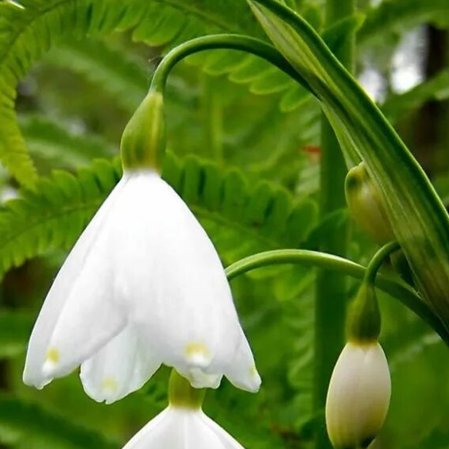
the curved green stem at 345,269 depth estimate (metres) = 0.133
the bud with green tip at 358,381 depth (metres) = 0.131
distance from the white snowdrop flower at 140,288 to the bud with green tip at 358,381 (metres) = 0.022
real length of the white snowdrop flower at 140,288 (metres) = 0.025
